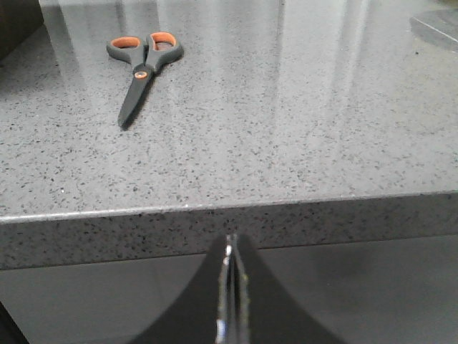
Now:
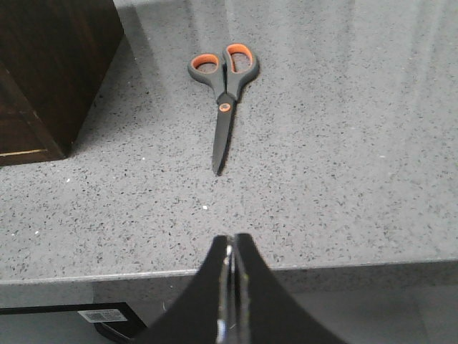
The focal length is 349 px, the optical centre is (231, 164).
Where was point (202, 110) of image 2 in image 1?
[116, 79]
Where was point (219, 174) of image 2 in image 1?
[125, 129]
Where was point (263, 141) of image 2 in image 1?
[179, 105]
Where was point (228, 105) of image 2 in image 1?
[145, 73]
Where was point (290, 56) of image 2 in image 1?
[215, 47]
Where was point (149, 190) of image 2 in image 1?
[37, 142]
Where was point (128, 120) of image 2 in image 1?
[28, 84]
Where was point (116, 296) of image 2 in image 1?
out of view
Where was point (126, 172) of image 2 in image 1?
[12, 126]
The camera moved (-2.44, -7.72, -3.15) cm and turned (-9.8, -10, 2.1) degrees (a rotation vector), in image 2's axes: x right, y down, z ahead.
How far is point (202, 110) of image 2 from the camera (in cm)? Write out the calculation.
Same point in image 1: (116, 79)
Lens distortion: small
With the camera's turn undone = (116, 79) rotated by (9.8, 10, -2.1) degrees = (172, 21)
Parallax in y = 21 - 110 = -89 px
Pixels from centre = 21 - 164 = -143 px
Depth = (focal length × move down - pixels from centre × move ahead) / parallax = (349 × (-7.72) - (-143) × (-3.15)) / (-89) = (-2694.28 - 450.45) / (-89) = -3144.73 / (-89) = 35.3 cm
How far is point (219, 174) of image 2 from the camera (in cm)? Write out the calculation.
Same point in image 1: (125, 129)
Lens distortion: small
With the camera's turn undone = (125, 129) rotated by (9.8, 10, -2.1) degrees = (184, 72)
Parallax in y = 72 - 174 = -102 px
Pixels from centre = 72 - 164 = -92 px
Depth = (focal length × move down - pixels from centre × move ahead) / parallax = (349 × (-7.72) - (-92) × (-3.15)) / (-102) = (-2694.28 - 289.8) / (-102) = -2984.08 / (-102) = 29.3 cm
